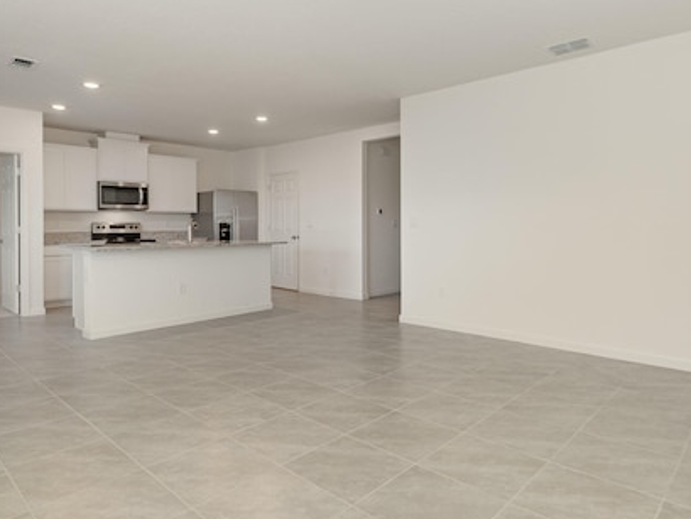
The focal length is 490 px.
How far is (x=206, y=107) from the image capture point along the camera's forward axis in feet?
20.8

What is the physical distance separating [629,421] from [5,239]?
8.00 meters

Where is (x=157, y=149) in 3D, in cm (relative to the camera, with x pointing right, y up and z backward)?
(-353, 209, -923)

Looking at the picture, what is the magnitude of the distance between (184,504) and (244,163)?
851 centimetres

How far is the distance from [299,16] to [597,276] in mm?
3433

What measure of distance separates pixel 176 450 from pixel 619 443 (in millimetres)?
2426

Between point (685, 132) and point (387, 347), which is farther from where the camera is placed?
point (387, 347)

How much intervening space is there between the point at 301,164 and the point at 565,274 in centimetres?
537

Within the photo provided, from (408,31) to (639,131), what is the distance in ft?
7.21

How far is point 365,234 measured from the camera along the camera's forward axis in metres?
7.85

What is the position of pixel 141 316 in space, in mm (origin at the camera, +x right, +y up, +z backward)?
(-2358, -650, -5788)

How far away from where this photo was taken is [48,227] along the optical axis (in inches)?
310

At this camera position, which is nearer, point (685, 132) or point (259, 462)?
point (259, 462)

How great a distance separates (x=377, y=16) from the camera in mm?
3500

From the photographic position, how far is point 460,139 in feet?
17.8

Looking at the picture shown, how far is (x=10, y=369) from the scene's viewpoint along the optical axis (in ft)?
14.0

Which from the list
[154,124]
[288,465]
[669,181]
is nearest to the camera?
[288,465]

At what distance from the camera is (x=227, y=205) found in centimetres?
915

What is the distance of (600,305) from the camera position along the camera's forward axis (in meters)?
4.48

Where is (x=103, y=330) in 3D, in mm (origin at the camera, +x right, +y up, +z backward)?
(-2621, -757, -5460)

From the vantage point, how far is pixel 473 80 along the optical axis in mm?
5172

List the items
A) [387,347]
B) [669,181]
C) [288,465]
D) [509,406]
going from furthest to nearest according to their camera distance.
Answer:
[387,347], [669,181], [509,406], [288,465]

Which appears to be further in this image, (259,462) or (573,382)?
(573,382)
